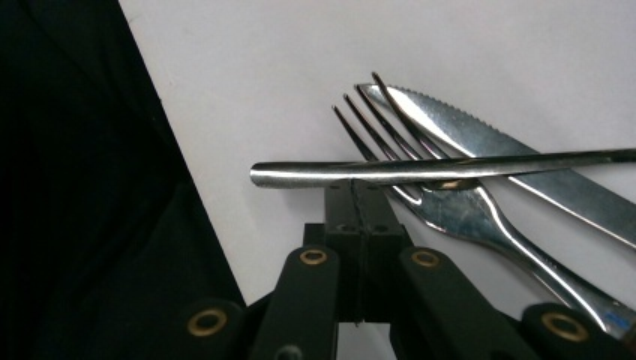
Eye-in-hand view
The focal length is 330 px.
the spoon at (450,170) depth (metres): 0.092
the spot at pixel (212,162) depth (metres): 0.124
the serrated knife at (537,183) depth (metres): 0.108
the spot at pixel (612,311) depth (metres): 0.079
the fork at (443,197) depth (metres): 0.092
